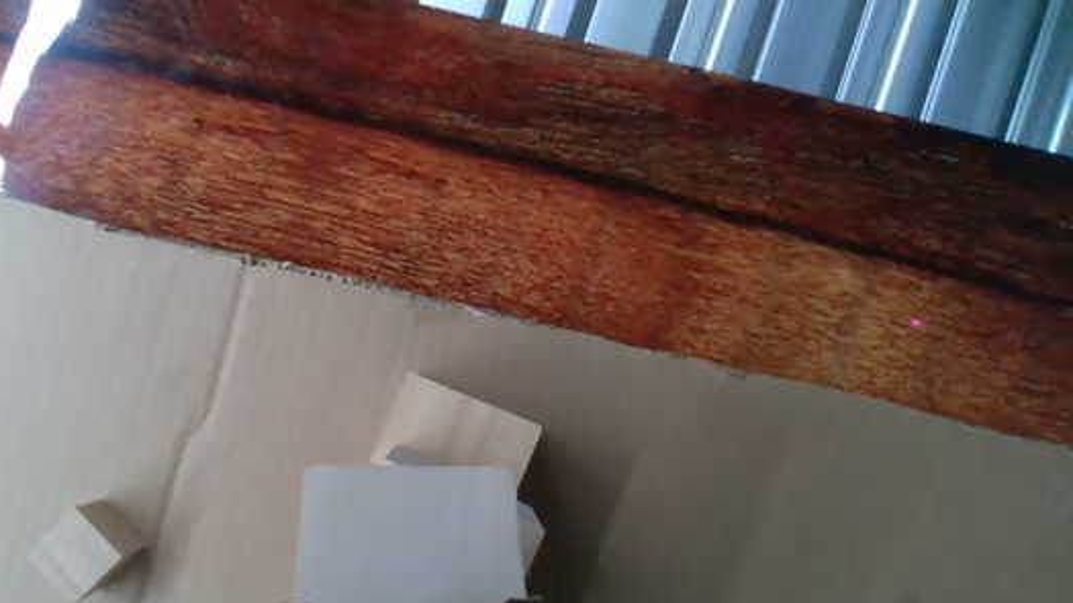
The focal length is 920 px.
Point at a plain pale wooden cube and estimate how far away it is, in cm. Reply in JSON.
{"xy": [88, 544], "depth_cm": 39.9}
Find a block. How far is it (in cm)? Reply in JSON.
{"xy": [448, 428], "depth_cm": 36.4}
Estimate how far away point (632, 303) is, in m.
0.43
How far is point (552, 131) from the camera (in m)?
0.43
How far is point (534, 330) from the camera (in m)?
0.43
